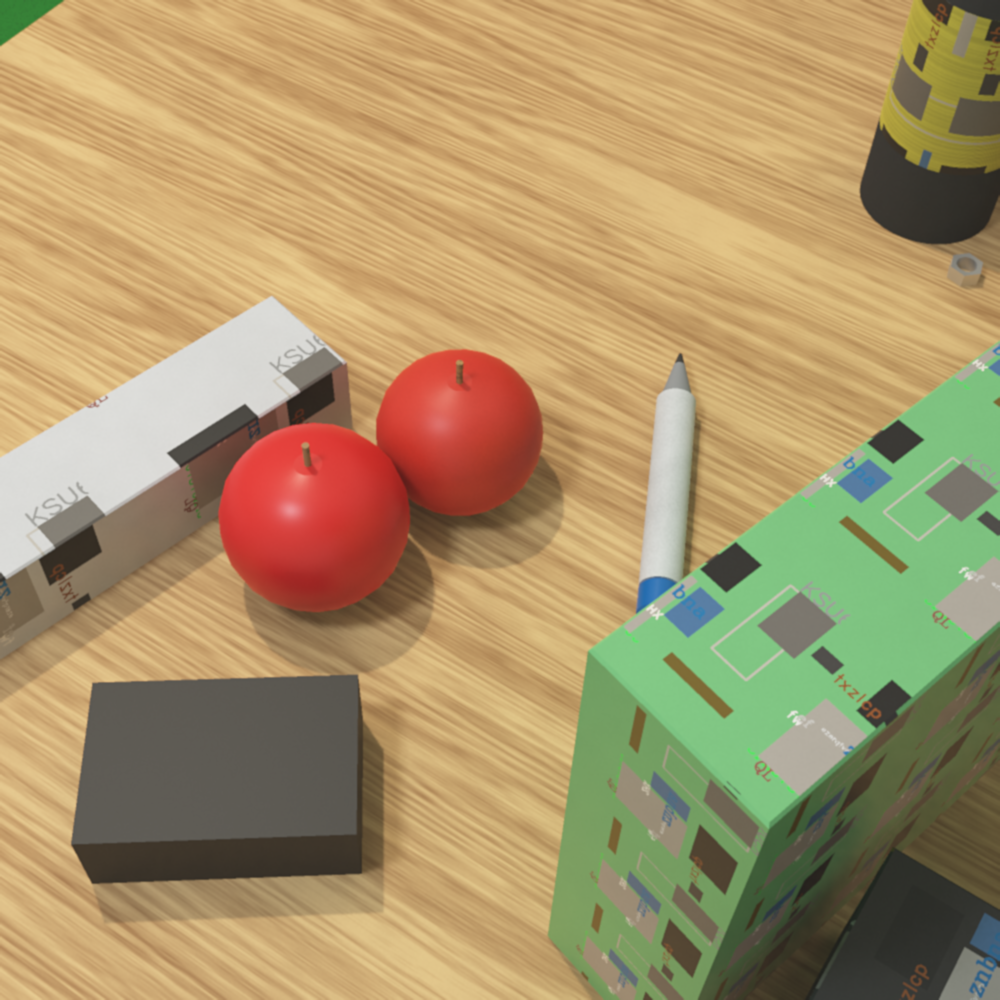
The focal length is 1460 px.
* **straight-line distance the nut at pixel x=966, y=264 to the block at pixel x=221, y=779:** 15.4 inches
* **point x=615, y=926 vs point x=478, y=54 nearer camera:** Point x=615, y=926
* **est. distance point x=802, y=934 to the marker at pixel x=668, y=488:** 6.8 inches
* **sensor-to-nut at pixel x=966, y=264 distance:** 25.1 inches
* **the marker at pixel x=668, y=488 camera distance:** 21.4 inches
* **the block at pixel x=221, y=779 depth from viewpoint:** 17.9 inches
